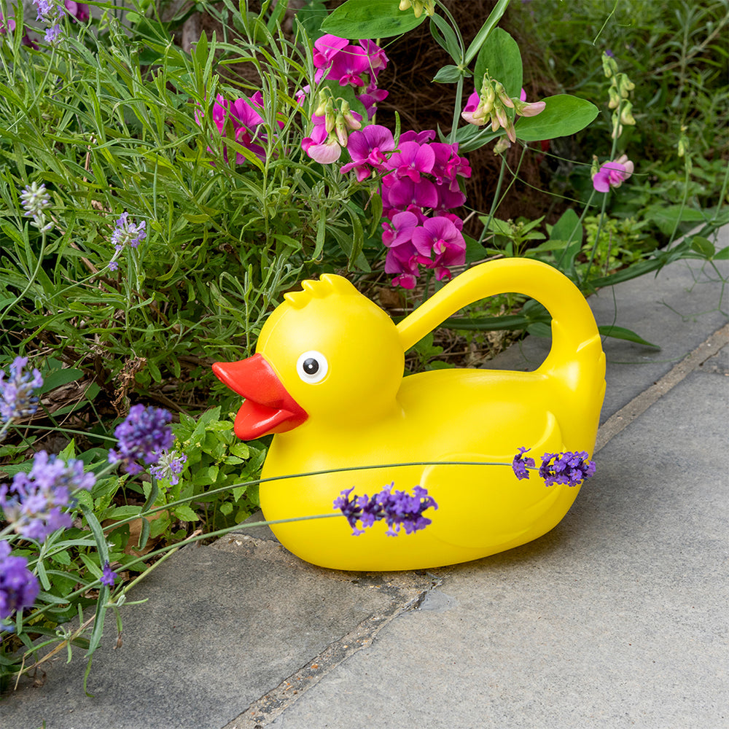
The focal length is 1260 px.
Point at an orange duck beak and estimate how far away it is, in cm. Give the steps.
Position in the image: (259, 398)
Edges: (232, 362), (285, 431)
Size in pixels = sqrt((285 - 232)^2 + (431 - 362)^2) = 87 px
Actual size ≈ 6.1 cm
Distance = focal length * actual size / size in pixels = 1260 * 6.1 / 87 = 88.3 cm
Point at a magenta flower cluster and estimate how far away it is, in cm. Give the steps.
Position in the image: (415, 198)
Edges: (384, 127), (441, 280)
Size in pixels = sqrt((441 - 384)^2 + (280 - 127)^2) = 163 px
Actual size ≈ 13.3 cm
Distance = focal length * actual size / size in pixels = 1260 * 13.3 / 163 = 102.8 cm
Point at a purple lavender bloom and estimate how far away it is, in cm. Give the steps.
Position in the image: (387, 509)
Edges: (334, 507), (437, 508)
Size in pixels = sqrt((437 - 334)^2 + (508 - 507)^2) = 103 px
Actual size ≈ 5.7 cm
Distance = focal length * actual size / size in pixels = 1260 * 5.7 / 103 = 69.7 cm
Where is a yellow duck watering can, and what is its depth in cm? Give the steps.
Position in the image: (414, 419)
Edges: (236, 434), (601, 402)
Size in pixels = sqrt((601 - 236)^2 + (434 - 402)^2) = 366 px
Actual size ≈ 26.1 cm
Distance = focal length * actual size / size in pixels = 1260 * 26.1 / 366 = 89.9 cm
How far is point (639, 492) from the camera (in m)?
1.023
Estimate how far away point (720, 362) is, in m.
1.260
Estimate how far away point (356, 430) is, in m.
0.901
